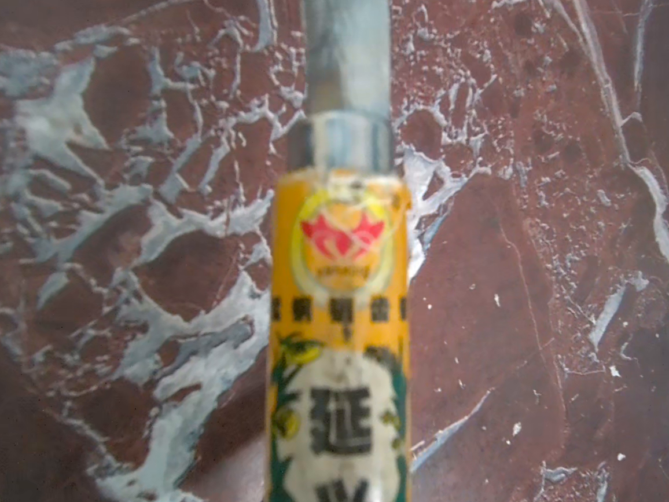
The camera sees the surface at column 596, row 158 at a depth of 7 in.
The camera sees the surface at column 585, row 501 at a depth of 7 in.
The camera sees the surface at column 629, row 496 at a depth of 7 in.
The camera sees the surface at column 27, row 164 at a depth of 4 in.
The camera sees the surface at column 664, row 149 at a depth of 8 in.
